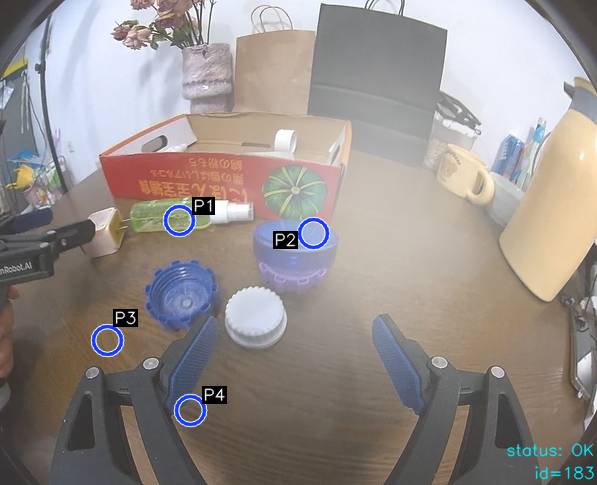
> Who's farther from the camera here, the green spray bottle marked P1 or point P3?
the green spray bottle marked P1
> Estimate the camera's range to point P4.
4.0 inches
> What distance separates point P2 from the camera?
6.9 inches
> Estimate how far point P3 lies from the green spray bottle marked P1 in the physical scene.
5.0 inches
